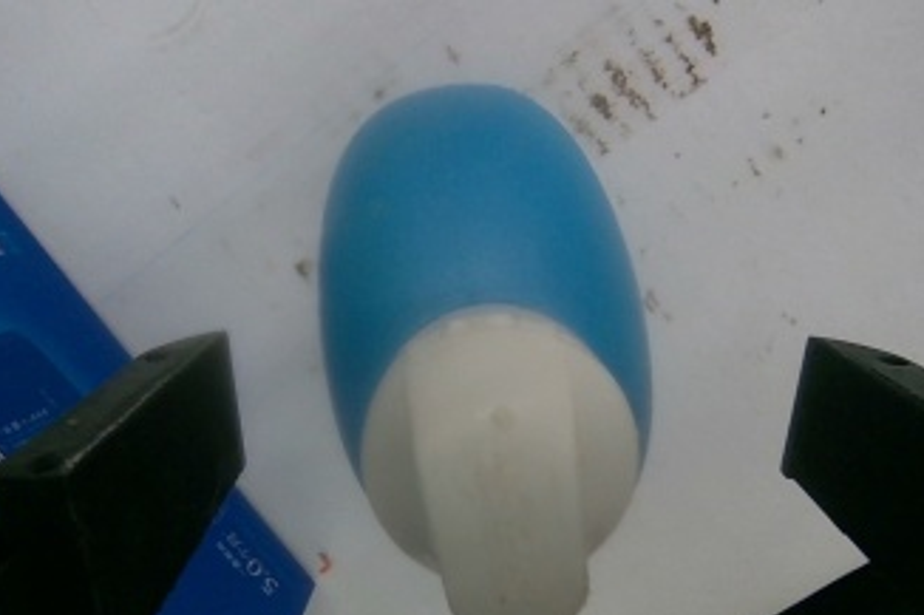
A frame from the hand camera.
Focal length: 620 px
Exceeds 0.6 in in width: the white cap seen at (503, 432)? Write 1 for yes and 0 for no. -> 1
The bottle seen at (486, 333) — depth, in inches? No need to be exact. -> ~3 in
